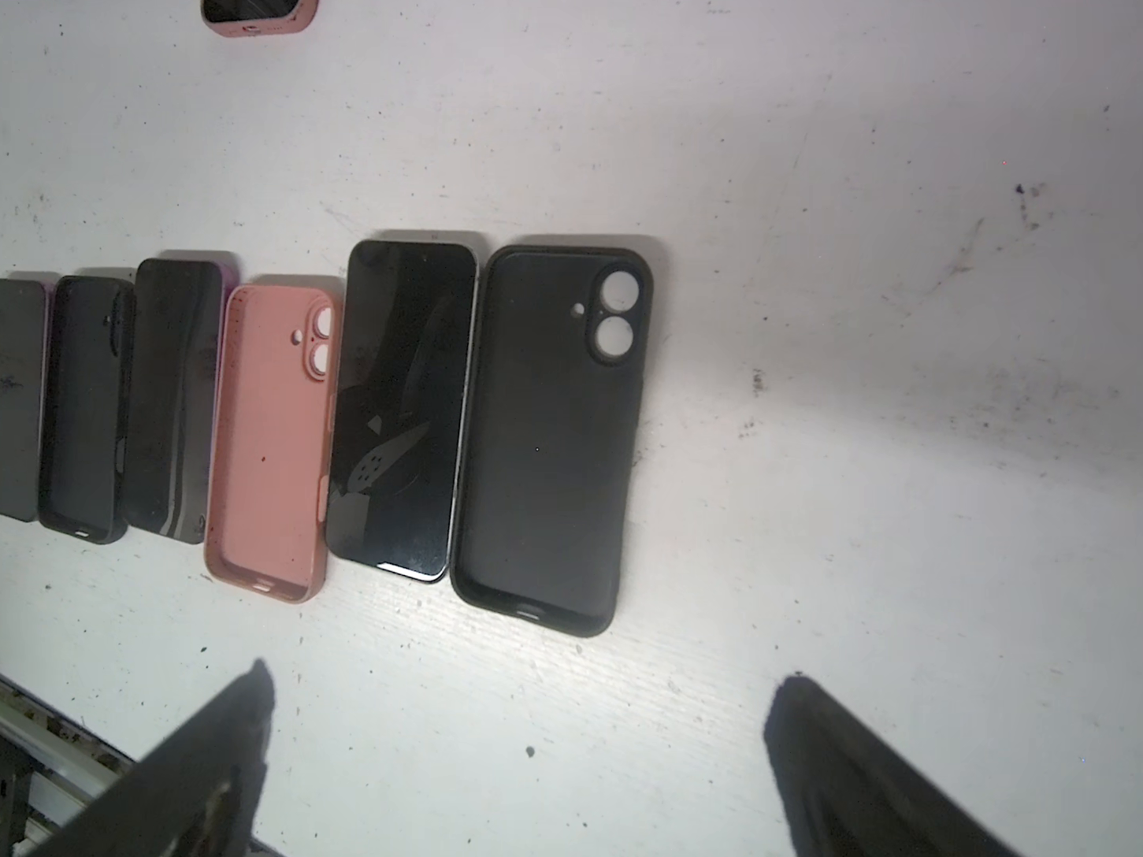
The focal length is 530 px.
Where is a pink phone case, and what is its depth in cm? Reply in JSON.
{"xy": [267, 500], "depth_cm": 28.4}
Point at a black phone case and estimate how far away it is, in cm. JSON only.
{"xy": [94, 300], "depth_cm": 32.5}
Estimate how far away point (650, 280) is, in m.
0.215
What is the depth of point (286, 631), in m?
0.281
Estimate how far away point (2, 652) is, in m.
0.364
